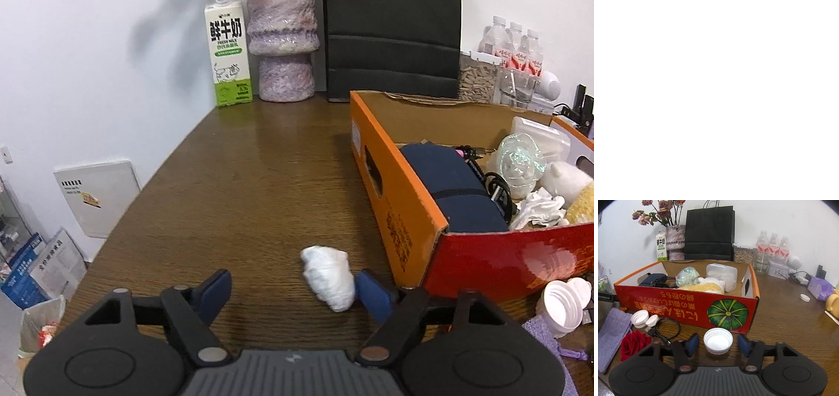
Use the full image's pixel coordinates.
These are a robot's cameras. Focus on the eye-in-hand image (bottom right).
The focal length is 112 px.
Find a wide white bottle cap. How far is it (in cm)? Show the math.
Position in the image: (718, 341)
Edges: (718, 327), (718, 354)
Size in the image = 354 - 327 = 27 px
Real size ≈ 3.4 cm
Depth = focal length · real size / size in the image = 112 · 3.4 / 27 = 14.1 cm
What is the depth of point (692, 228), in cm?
46.2
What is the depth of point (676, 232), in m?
0.478
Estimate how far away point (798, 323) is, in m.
0.209
